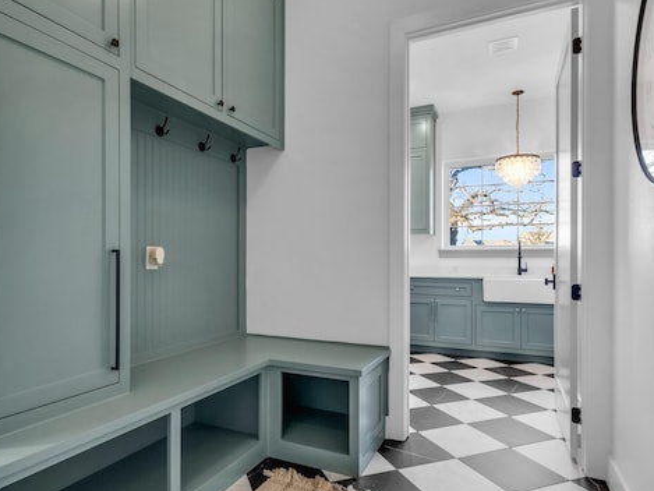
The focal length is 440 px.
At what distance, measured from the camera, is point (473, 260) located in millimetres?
4994

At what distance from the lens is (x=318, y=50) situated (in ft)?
8.40

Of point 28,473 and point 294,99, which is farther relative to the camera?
point 294,99

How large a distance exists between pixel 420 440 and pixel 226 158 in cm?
192

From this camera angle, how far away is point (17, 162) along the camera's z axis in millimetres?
1217

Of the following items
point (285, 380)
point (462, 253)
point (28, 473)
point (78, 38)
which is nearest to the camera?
point (28, 473)

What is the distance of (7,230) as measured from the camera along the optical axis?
3.90ft

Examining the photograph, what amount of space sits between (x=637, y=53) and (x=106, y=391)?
2093 millimetres

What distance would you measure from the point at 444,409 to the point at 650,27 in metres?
2.25

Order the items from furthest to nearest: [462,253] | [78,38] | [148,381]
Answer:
[462,253] > [148,381] > [78,38]

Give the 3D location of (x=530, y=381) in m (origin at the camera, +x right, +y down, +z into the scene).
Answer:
(1.62, 1.09, 3.49)

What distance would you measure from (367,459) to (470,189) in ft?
12.4

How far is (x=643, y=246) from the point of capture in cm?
152

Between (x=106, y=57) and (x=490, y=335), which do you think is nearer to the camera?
(x=106, y=57)

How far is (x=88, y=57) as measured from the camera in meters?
1.42

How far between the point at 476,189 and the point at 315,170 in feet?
10.2

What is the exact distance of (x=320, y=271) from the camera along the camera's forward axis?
2.52 metres

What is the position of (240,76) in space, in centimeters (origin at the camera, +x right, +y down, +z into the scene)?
(-45, -87, 226)

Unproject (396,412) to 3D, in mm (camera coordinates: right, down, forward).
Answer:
(371, 891, 2313)

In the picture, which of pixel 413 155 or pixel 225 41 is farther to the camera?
pixel 413 155

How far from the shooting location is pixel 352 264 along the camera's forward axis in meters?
2.44

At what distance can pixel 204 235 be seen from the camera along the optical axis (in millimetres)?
2399

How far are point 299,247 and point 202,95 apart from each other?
0.99 m
